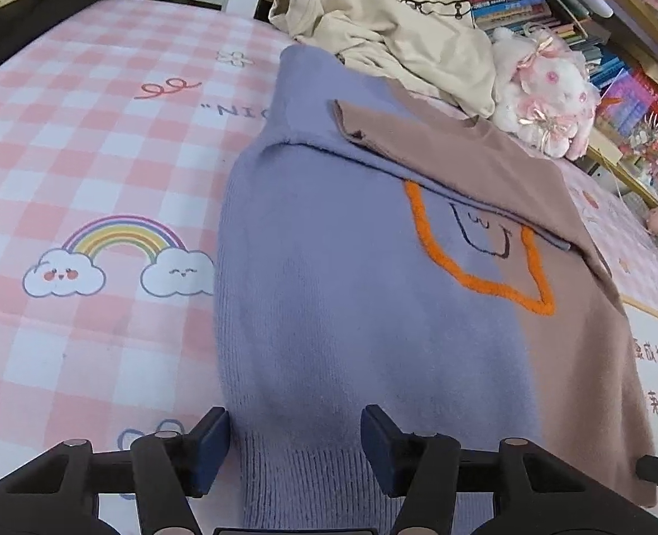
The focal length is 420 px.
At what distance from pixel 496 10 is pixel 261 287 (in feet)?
2.018

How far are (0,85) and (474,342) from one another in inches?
15.85

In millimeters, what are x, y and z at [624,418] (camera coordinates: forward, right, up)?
(262, 246, -113)

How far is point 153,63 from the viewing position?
0.326 m

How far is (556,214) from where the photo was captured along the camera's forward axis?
1.261 ft

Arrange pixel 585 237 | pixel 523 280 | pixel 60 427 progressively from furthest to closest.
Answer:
pixel 585 237, pixel 523 280, pixel 60 427

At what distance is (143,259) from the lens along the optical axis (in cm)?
19.7

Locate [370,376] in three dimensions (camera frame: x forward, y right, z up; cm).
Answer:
(17.7, 1.8, -4.7)

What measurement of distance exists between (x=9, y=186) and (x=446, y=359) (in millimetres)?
266

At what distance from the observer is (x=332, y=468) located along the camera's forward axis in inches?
5.68

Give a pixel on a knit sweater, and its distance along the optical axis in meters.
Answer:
(352, 293), 0.207 meters

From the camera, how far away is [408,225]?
11.16 inches

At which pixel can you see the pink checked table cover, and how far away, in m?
(17, 181), 0.194 m

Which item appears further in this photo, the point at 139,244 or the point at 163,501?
the point at 139,244

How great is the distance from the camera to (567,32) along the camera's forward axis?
549mm

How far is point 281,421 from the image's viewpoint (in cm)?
15.0

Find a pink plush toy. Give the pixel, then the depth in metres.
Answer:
[542, 96], 0.500 metres

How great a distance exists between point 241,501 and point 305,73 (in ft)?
1.109

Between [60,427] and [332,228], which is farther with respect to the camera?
[332,228]

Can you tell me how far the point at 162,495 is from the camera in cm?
6.6

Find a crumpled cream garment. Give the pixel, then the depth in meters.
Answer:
[397, 36], 0.464 meters
